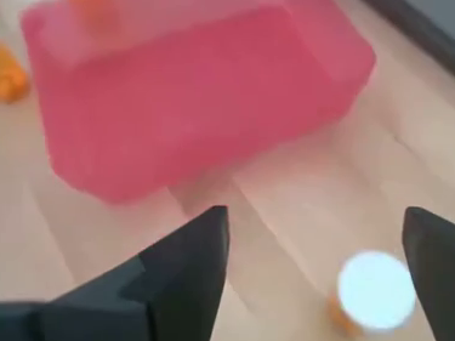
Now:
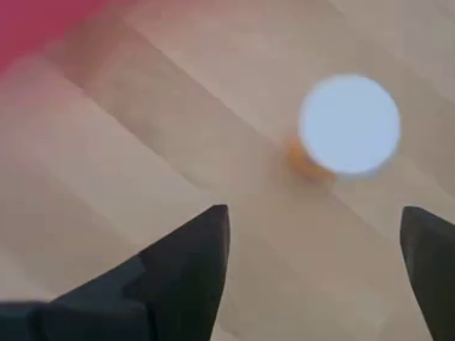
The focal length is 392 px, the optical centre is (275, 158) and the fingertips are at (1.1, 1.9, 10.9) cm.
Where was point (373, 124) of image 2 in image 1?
[392, 291]
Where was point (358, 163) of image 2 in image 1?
[381, 318]
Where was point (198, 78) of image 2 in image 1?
[273, 230]
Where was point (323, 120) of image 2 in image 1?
[355, 281]
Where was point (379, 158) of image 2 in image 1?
[399, 314]
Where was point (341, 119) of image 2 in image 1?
[369, 283]
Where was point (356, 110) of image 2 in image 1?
[381, 279]
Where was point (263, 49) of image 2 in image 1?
[325, 218]
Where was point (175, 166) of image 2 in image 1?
[242, 297]
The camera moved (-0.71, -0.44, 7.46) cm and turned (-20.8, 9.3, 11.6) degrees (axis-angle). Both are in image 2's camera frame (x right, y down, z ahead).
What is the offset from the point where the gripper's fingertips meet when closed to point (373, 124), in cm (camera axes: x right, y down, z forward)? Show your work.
Match in image 1: (392, 291)
Lens distortion: small
Corrected for the turn = (392, 291) rotated by (20.8, -9.3, -11.6) degrees = (330, 125)
Parallax in x = 330 − 373 = -43 px
Pixels from centre = 330 − 275 = 55 px
Depth = (focal length × move right − pixels from centre × move ahead) ÷ parallax = (392 × (-0.71) − 55 × 7.46) ÷ (-43) = (-278.32 − 410.3) ÷ (-43) = -688.62 ÷ (-43) = 16.0 cm
Right of the camera = (x − centre x) × depth ÷ focal length = (373 − 275) × 16.0 ÷ 392 = 4.0 cm
Down from the camera = (y − centre y) × depth ÷ focal length = (124 − 158) × 16.0 ÷ 392 = -1.4 cm
Offset = (right, down, depth) − fingertips = (4.0, -1.4, 16.0) − (1.1, 1.9, 10.9) = (2.9, -3.3, 5.1) cm
Between the fingers? no
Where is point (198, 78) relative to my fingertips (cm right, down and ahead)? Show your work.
Match in image 1: (273, 230)
Lens distortion: small
Corrected for the turn = (273, 230) rotated by (20.8, -9.3, -11.6) degrees = (209, 92)
Parallax in y = 92 − 78 = 14 px
Pixels from centre = 92 − 158 = -66 px
Depth = (focal length × move down − pixels from centre × move ahead) ÷ parallax = (392 × (-0.44) − (-66) × 7.46) ÷ 14 = (-172.48 − (-492.36)) ÷ 14 = 319.88 ÷ 14 = 22.8 cm
Right of the camera = (x − centre x) × depth ÷ focal length = (198 − 275) × 22.8 ÷ 392 = -4.5 cm
Down from the camera = (y − centre y) × depth ÷ focal length = (78 − 158) × 22.8 ÷ 392 = -4.7 cm
Offset = (right, down, depth) − fingertips = (-4.5, -4.7, 22.8) − (1.1, 1.9, 10.9) = (-5.6, -6.6, 11.9) cm
Between the fingers? no
